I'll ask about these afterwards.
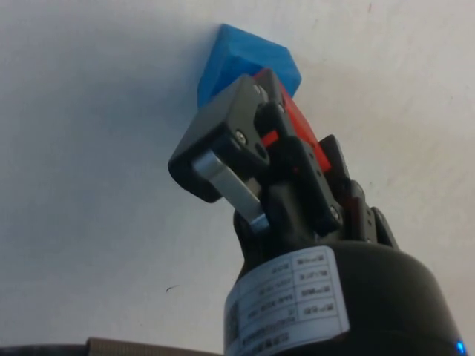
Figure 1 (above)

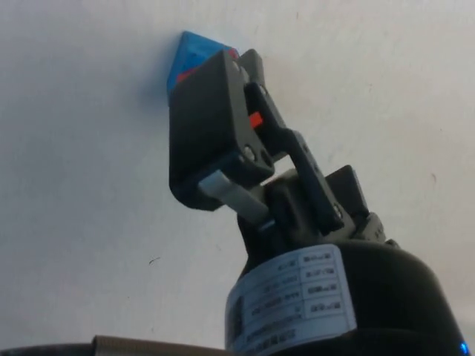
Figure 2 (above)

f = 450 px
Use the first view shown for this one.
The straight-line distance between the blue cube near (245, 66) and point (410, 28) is 12.8 cm.
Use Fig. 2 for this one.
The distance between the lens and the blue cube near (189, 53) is 34.7 cm.
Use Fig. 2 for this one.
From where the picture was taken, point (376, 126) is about 46.8 cm away.
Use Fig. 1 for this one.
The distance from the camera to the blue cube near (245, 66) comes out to 26.9 cm.
